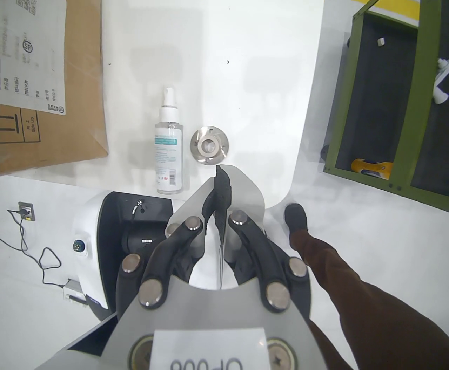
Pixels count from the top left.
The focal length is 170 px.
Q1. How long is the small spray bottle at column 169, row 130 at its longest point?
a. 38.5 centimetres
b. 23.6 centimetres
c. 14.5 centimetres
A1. c

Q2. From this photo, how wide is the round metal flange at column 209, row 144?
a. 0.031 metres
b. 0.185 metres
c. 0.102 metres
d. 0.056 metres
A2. d

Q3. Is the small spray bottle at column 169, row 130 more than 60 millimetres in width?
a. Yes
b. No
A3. b

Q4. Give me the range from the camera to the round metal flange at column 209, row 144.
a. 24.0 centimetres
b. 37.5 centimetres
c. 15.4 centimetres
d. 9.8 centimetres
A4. a

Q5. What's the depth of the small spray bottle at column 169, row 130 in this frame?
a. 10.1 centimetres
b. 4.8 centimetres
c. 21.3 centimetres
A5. c

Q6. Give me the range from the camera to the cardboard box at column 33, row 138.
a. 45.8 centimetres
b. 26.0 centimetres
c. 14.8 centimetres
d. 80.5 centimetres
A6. c

